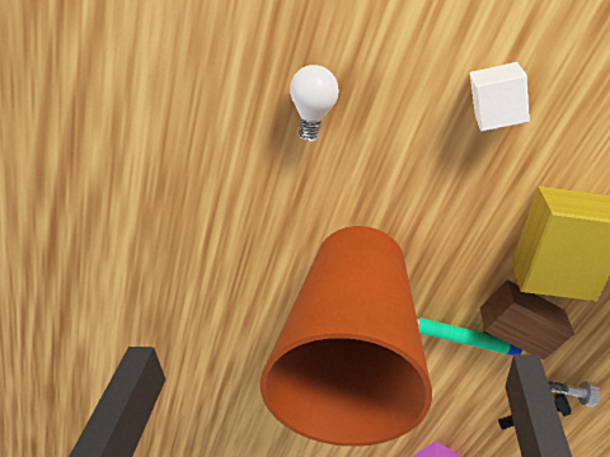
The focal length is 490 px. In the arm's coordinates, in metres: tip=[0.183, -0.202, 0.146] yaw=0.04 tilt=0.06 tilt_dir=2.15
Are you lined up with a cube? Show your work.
Cube: pixel (500, 97)
Spot straight below the gripper: (370, 112)
Gap right in the image ~ 0.067 m
Gap up in the image ~ 0.019 m
Image right, in the arm's axes = (cos(yaw), sin(yaw)) = (cos(0.04), sin(0.04)) = (0.999, 0.040)
Image up, in the arm's axes = (-sin(yaw), cos(yaw)) = (-0.040, 0.999)
Move = gap right * image right + gap up * image up = 0.067 * (0.999, 0.040) + 0.019 * (-0.040, 0.999) = (0.066, 0.022) m
New position = tip + move = (0.183, -0.202) + (0.066, 0.022) = (0.249, -0.180) m
Distance to move = sqrt(0.066**2 + 0.022**2) = 0.070 m
Lined up (within 0.02 m)? 0.070 >= 0.02, so no
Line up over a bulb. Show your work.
Bulb: pixel (313, 98)
Spot straight below the gripper: (370, 112)
Gap right in the image ~ -0.029 m
Gap up in the image ~ 0.015 m
Image right, in the arm's axes = (cos(yaw), sin(yaw)) = (cos(0.04), sin(0.04)) = (0.999, 0.040)
Image up, in the arm's axes = (-sin(yaw), cos(yaw)) = (-0.040, 0.999)
Move = gap right * image right + gap up * image up = -0.029 * (0.999, 0.040) + 0.015 * (-0.040, 0.999) = (-0.030, 0.014) m
New position = tip + move = (0.183, -0.202) + (-0.030, 0.014) = (0.153, -0.188) m
Distance to move = sqrt((-0.030)**2 + 0.014**2) = 0.033 m
Lined up to begin with (within 0.02 m)? 0.033 >= 0.02, so no
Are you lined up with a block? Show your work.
Block: pixel (571, 243)
Spot straight below the gripper: (370, 112)
Gap right in the image ~ 0.120 m
Gap up in the image ~ -0.064 m
Image right, in the arm's axes = (cos(yaw), sin(yaw)) = (cos(0.04), sin(0.04)) = (0.999, 0.040)
Image up, in the arm's axes = (-sin(yaw), cos(yaw)) = (-0.040, 0.999)
Move = gap right * image right + gap up * image up = 0.120 * (0.999, 0.040) + (-0.064) * (-0.040, 0.999) = (0.122, -0.059) m
New position = tip + move = (0.183, -0.202) + (0.122, -0.059) = (0.305, -0.261) m
Distance to move = sqrt(0.122**2 + (-0.059)**2) = 0.136 m
Lined up (within 0.02 m)? 0.136 >= 0.02, so no
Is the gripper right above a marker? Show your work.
Marker: pixel (467, 337)
Spot straight below the gripper: (370, 112)
Gap right in the image ~ 0.073 m
Gap up in the image ~ -0.167 m
Image right, in the arm's axes = (cos(yaw), sin(yaw)) = (cos(0.04), sin(0.04)) = (0.999, 0.040)
Image up, in the arm's axes = (-sin(yaw), cos(yaw)) = (-0.040, 0.999)
Move = gap right * image right + gap up * image up = 0.073 * (0.999, 0.040) + (-0.167) * (-0.040, 0.999) = (0.080, -0.164) m
New position = tip + move = (0.183, -0.202) + (0.080, -0.164) = (0.263, -0.366) m
Distance to move = sqrt(0.080**2 + (-0.164)**2) = 0.182 m
Lined up (within 0.02 m)? 0.182 >= 0.02, so no
